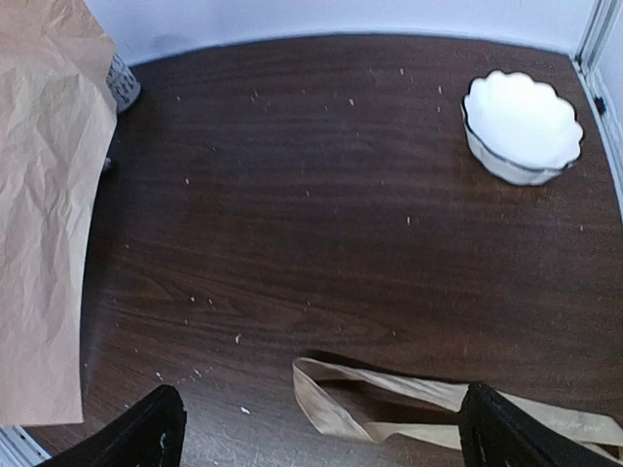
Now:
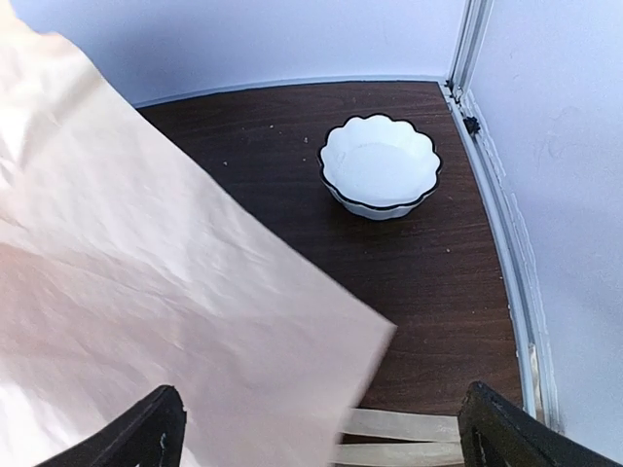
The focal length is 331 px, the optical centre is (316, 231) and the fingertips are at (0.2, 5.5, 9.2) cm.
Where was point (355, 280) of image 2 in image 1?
[490, 243]
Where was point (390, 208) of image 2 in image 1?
[534, 171]
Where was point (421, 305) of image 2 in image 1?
[553, 282]
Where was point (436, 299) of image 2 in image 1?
[567, 277]
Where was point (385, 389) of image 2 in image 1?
[514, 369]
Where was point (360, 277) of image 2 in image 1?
[495, 241]
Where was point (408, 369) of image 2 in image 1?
[533, 349]
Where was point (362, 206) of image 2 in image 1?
[506, 164]
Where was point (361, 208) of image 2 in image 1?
[504, 166]
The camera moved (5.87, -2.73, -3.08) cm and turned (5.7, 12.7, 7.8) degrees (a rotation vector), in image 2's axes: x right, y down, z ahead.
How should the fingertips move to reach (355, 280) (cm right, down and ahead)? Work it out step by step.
Match in image 1: (490, 243)
Lens distortion: too large to triangulate
Depth by eye ≈ 33.6 cm
Right of the camera = (x - centre x) · depth / focal length = (355 - 316) · 33.6 / 331 = 4.0 cm
Down from the camera = (y - centre y) · depth / focal length = (280 - 231) · 33.6 / 331 = 5.0 cm
From the fingertips = (right, down, depth) - fingertips = (4.0, 5.0, 33.6) - (0.2, 5.5, 9.2) = (3.8, -0.5, 24.4) cm
Would the fingertips close on that exact spot? no
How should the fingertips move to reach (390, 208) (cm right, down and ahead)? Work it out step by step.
Match in image 1: (534, 171)
Lens distortion: too large to triangulate
Depth by eye ≈ 32.9 cm
Right of the camera = (x - centre x) · depth / focal length = (390 - 316) · 32.9 / 331 = 7.4 cm
Down from the camera = (y - centre y) · depth / focal length = (208 - 231) · 32.9 / 331 = -2.3 cm
From the fingertips = (right, down, depth) - fingertips = (7.4, -2.3, 32.9) - (0.2, 5.5, 9.2) = (7.2, -7.8, 23.7) cm
Would the fingertips close on that exact spot? no
